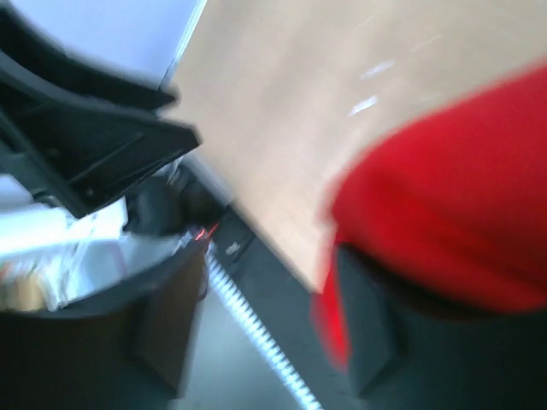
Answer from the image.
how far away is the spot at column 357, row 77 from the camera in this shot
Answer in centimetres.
39.6 centimetres
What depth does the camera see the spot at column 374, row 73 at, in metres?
0.384 metres
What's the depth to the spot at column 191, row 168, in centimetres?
57.0 centimetres
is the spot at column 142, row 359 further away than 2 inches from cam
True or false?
true
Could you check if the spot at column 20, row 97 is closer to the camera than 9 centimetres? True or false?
false
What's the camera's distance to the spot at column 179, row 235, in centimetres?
49.4 centimetres
